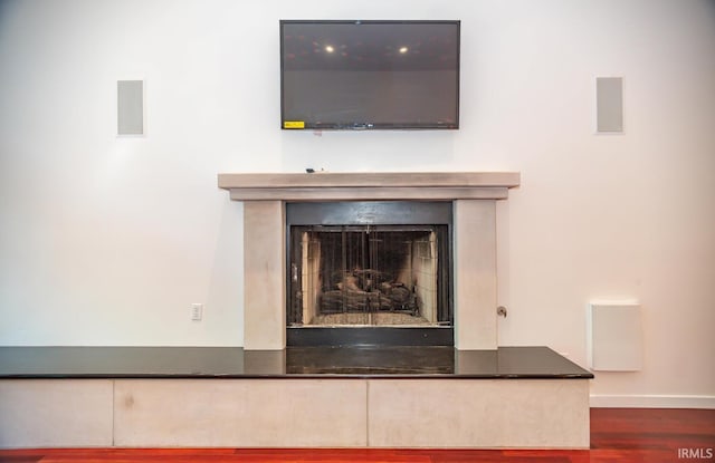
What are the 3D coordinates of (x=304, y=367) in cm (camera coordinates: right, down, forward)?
(-29, 75, 251)

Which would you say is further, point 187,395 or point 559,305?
point 559,305

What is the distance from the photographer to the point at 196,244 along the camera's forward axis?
9.82 feet

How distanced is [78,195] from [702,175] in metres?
4.05

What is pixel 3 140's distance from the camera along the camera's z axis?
118 inches

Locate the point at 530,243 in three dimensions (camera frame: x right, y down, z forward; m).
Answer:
(1.12, 0.08, 2.96)

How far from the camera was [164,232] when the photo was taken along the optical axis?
2994 millimetres

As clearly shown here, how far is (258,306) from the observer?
287cm

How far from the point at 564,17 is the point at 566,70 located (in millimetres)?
346

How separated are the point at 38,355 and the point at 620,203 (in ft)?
12.4

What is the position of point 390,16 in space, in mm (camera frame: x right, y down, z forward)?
(213, -1396, 2943)

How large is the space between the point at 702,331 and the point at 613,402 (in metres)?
0.72

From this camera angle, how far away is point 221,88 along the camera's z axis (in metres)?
2.98

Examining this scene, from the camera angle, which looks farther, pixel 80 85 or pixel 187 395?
pixel 80 85

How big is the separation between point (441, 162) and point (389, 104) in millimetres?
506

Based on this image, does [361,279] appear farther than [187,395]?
Yes

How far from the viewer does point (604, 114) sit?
2.93 metres

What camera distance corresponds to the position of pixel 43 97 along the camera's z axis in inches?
118

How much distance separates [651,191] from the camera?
9.62ft

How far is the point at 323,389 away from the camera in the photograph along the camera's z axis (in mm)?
2367

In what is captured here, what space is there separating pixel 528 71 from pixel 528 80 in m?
0.06
